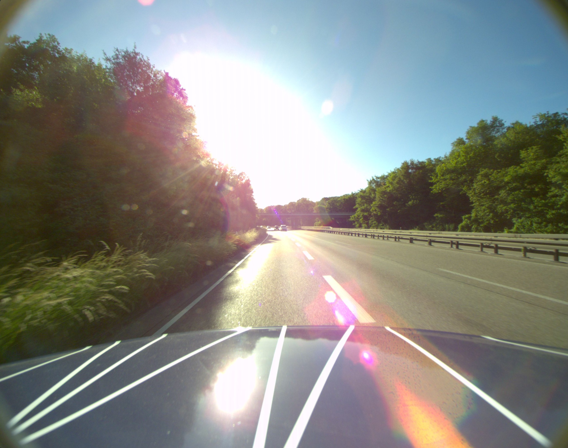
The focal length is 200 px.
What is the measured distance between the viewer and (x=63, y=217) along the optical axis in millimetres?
6234

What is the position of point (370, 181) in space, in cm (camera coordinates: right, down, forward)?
(2475, -1296, 5818)

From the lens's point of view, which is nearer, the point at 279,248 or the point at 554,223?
the point at 279,248

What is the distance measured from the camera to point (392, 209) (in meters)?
43.9

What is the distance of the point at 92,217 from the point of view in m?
6.95

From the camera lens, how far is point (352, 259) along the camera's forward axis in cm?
910

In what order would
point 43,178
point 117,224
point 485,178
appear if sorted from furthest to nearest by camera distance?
point 485,178 → point 117,224 → point 43,178

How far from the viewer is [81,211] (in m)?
7.00

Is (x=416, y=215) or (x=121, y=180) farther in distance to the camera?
(x=416, y=215)

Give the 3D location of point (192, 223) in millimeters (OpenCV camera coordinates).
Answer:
(-7797, -271, 16734)

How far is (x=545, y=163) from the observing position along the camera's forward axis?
923 inches

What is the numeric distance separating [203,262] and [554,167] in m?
32.9

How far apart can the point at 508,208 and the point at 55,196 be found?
36373 millimetres

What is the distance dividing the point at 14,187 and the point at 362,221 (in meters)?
64.8

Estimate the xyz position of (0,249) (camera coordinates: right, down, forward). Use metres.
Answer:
(-6.90, 0.56, 4.84)

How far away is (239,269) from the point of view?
318 inches

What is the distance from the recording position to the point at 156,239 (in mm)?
10972

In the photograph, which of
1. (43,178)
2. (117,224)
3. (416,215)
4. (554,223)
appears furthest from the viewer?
(416,215)

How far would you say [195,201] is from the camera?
18826 mm

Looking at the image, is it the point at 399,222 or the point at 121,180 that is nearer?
the point at 121,180

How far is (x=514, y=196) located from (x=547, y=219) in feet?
12.1

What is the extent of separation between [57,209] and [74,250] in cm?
142

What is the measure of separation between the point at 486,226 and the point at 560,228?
23.3 ft
